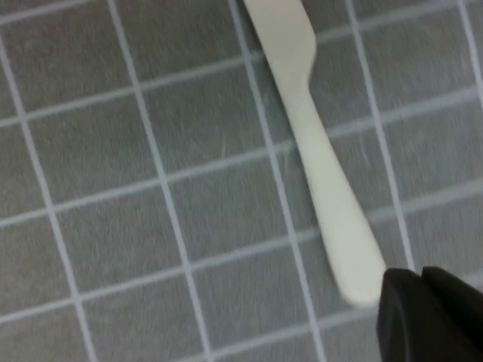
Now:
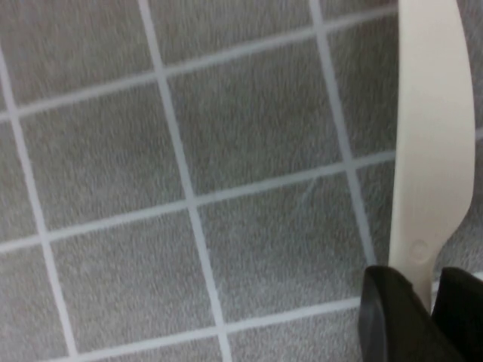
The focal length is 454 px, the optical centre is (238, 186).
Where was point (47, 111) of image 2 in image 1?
out of view
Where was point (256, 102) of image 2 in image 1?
out of view
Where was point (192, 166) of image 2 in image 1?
out of view
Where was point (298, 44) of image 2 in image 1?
out of view
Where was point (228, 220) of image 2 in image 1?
[142, 22]
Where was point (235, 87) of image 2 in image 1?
out of view
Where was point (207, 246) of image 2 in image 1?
[128, 43]
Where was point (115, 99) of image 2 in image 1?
out of view
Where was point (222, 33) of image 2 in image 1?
out of view
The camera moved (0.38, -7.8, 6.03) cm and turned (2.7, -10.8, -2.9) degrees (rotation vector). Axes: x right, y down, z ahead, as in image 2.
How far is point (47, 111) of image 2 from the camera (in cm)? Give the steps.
Same point in image 1: out of view, so can't triangulate
Estimated depth ≈ 16.6 cm
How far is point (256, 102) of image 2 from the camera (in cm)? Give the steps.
Same point in image 1: out of view, so can't triangulate
Estimated depth ≈ 15.5 cm
